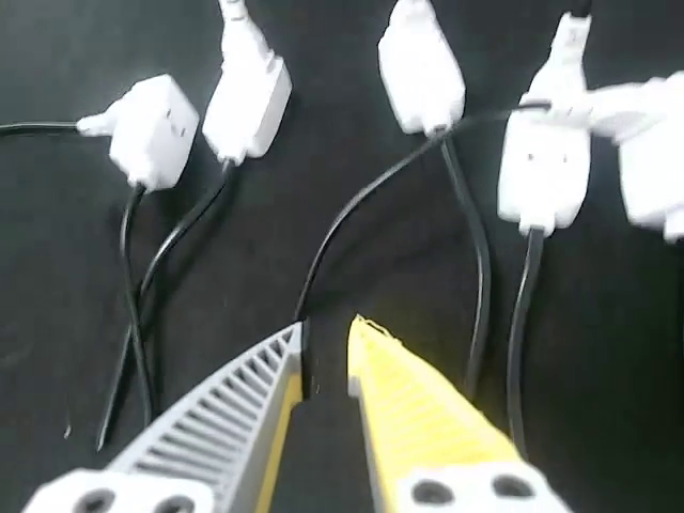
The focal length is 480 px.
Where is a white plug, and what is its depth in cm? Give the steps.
Location: (151, 123)
Edge pixels: (121, 98), (178, 178)
Apparent size = √((178 - 121)² + (178 - 98)²) = 98 px
True size ≈ 4.1 cm
Distance = focal length · true size / apparent size = 480 · 4.1 / 98 = 20.1 cm
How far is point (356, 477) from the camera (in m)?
0.16
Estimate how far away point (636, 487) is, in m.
0.15
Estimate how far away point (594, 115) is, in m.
0.18
